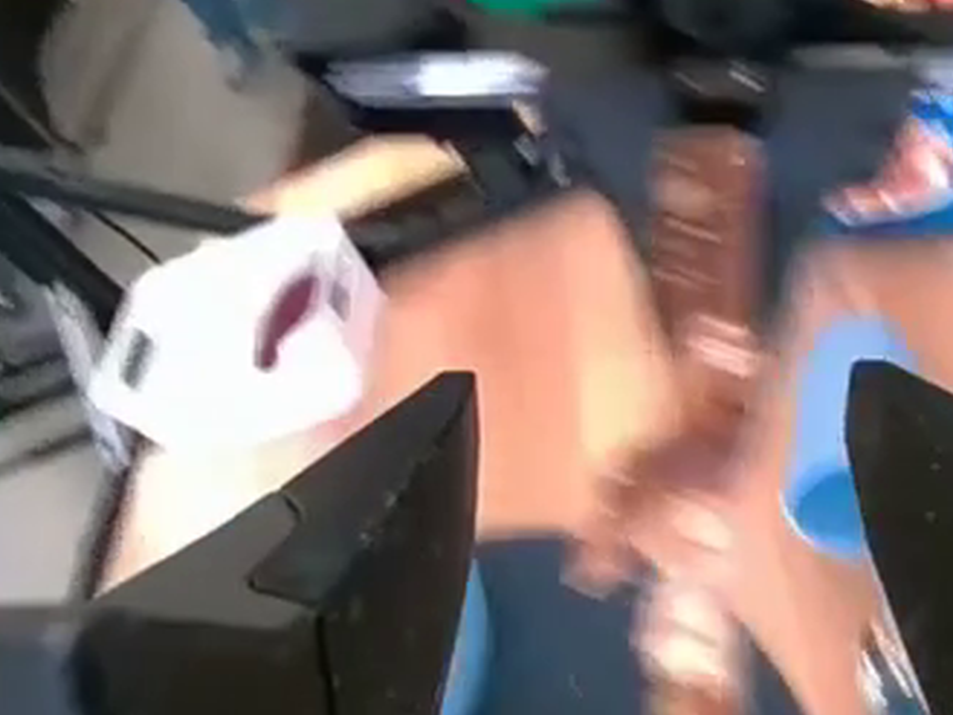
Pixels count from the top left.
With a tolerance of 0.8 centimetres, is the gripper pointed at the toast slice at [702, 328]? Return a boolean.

False

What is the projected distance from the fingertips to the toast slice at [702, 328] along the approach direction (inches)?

2.1

